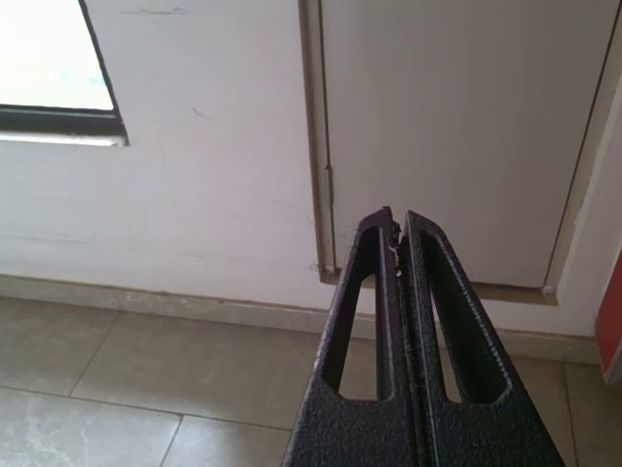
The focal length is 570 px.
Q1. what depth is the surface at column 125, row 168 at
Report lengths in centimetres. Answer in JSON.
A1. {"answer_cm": 132.3}

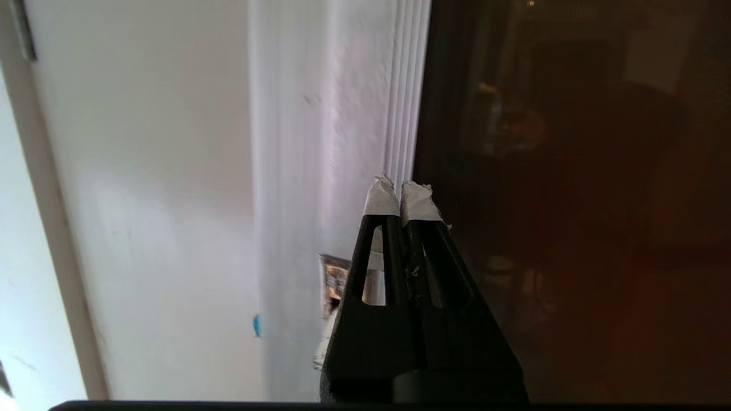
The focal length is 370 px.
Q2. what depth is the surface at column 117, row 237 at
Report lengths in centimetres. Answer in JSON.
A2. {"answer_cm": 59.8}

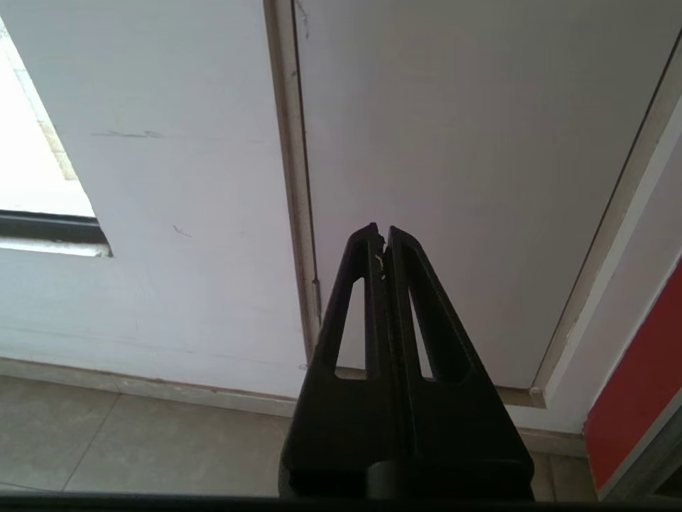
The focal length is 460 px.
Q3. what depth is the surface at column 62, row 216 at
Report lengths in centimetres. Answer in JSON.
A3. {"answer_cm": 103.4}

